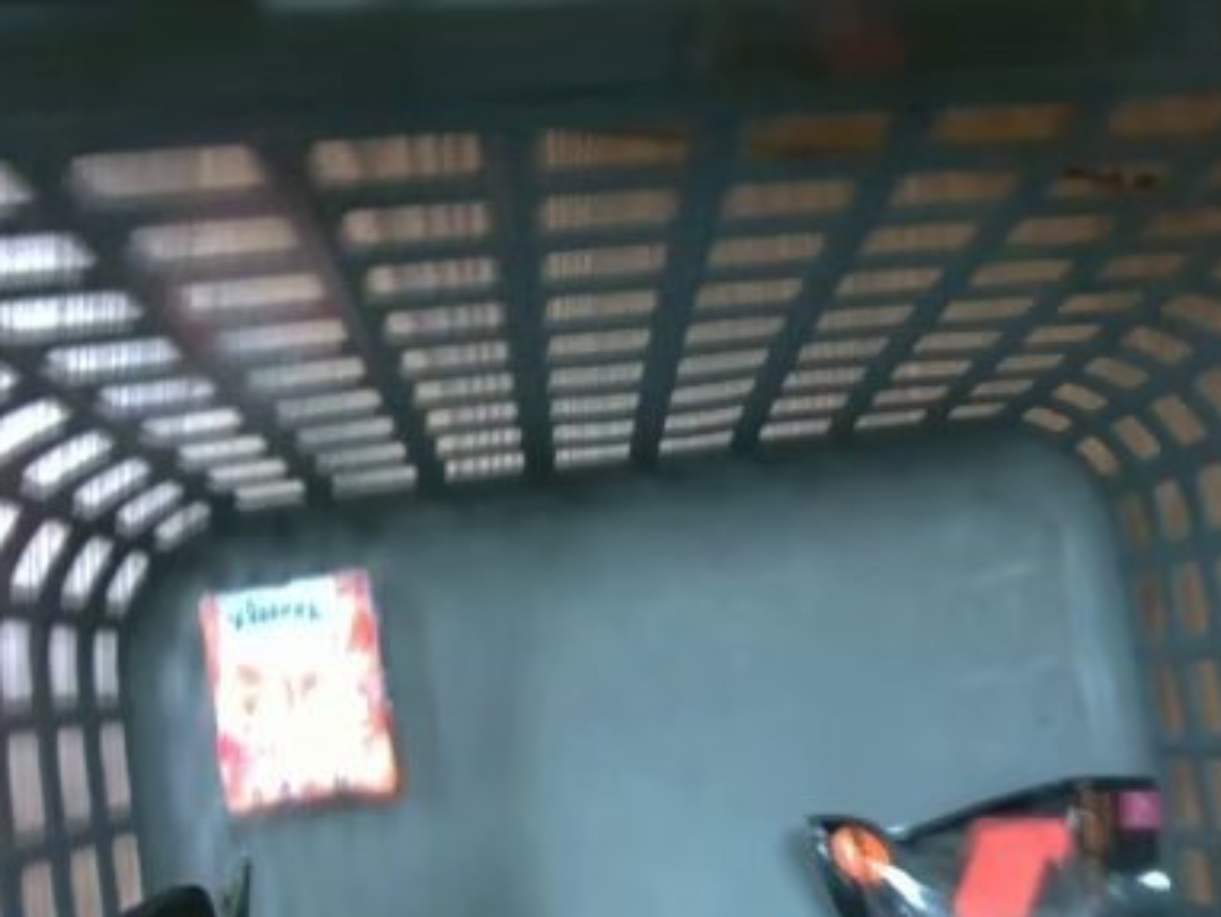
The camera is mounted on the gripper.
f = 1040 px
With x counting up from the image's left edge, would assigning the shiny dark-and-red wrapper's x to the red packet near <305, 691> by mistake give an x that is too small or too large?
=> too large
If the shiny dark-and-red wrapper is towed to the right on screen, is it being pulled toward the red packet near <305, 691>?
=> no
